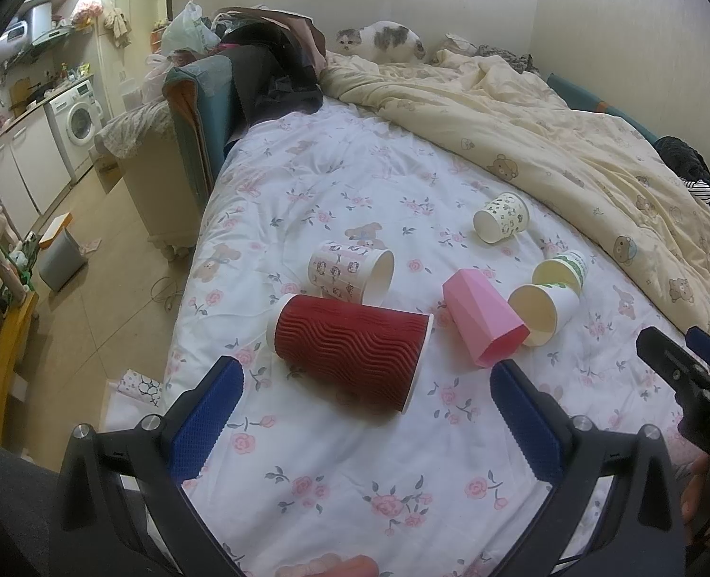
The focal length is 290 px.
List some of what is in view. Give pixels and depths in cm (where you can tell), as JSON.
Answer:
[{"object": "grey bin", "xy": [60, 259]}, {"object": "cat", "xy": [383, 40], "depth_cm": 104.4}, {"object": "bear-print cup", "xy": [350, 273], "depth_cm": 27.8}, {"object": "flowered bedsheet", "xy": [344, 452], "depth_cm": 21.9}, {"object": "leaf-print cup", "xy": [501, 216], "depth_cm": 37.5}, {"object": "cream bear-print duvet", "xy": [577, 129], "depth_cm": 62.9}]

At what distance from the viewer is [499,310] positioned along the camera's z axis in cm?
25.7

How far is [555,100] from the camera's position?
82.8cm

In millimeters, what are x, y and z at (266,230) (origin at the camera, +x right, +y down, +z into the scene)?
(-124, -80, 392)

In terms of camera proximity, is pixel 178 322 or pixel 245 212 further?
pixel 245 212

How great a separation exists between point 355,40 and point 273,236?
1294 millimetres

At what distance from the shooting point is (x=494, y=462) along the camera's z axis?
0.700 ft

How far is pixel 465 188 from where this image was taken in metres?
0.494

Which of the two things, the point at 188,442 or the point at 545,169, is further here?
the point at 545,169

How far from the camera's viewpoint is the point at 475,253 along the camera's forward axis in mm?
391

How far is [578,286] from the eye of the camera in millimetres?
283

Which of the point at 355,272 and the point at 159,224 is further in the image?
the point at 159,224

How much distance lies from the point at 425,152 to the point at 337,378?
20.62 inches

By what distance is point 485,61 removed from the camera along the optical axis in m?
0.927

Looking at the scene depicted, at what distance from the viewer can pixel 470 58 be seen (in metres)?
0.982

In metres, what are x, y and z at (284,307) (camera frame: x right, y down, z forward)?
(-0.060, 0.016, 0.245)

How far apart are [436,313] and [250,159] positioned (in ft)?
1.344

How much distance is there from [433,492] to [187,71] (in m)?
0.638
